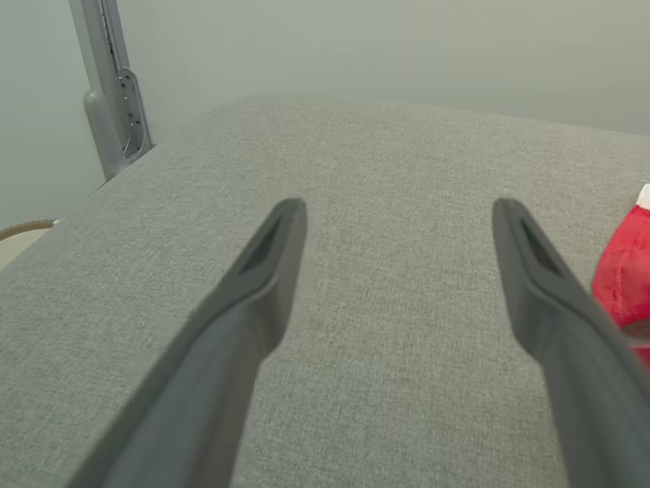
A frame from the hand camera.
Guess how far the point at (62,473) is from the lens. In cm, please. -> I'd say 21.5cm.
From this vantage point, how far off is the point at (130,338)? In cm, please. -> Close to 25.9cm.
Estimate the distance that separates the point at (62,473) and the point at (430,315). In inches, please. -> Approximately 7.1in.
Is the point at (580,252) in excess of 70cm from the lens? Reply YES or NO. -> NO
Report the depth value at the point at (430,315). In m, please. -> I'd estimate 0.257m.
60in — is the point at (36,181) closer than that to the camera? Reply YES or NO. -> YES
